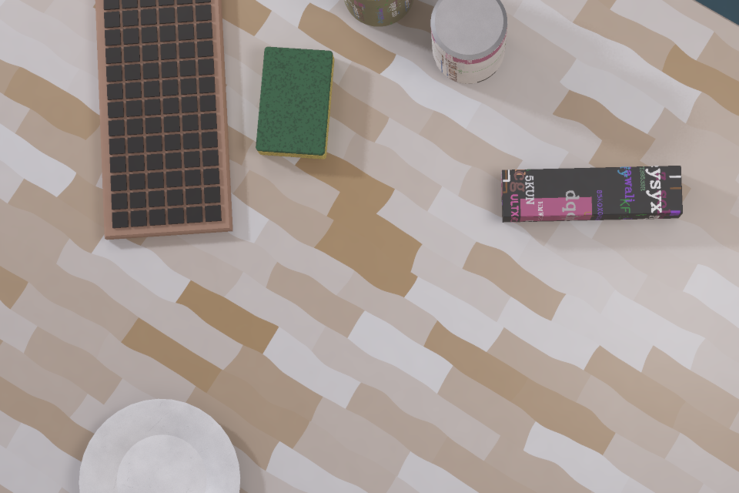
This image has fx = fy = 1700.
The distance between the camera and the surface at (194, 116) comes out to 1.73 m.
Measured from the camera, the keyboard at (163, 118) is 1.73 m away.
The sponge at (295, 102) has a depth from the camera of 1.71 m.
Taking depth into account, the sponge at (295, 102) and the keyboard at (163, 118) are 0.14 m apart.
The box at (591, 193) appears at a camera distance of 1.68 m.
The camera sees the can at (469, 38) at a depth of 1.63 m.
